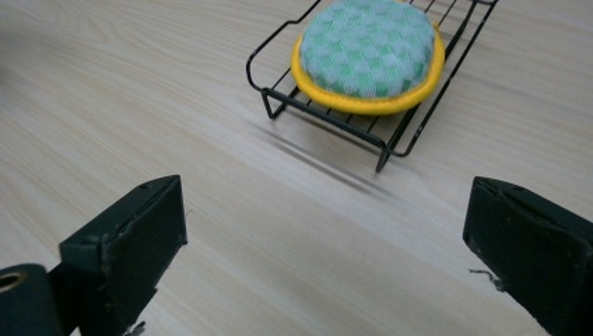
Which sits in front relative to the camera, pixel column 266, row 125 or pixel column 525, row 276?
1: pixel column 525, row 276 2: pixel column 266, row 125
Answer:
1
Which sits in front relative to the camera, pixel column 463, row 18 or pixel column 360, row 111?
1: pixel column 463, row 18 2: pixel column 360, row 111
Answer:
2
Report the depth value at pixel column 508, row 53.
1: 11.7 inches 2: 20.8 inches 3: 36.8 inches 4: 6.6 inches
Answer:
1
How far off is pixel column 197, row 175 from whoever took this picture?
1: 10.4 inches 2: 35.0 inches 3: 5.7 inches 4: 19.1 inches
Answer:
1
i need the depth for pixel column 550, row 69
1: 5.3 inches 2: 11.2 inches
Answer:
2
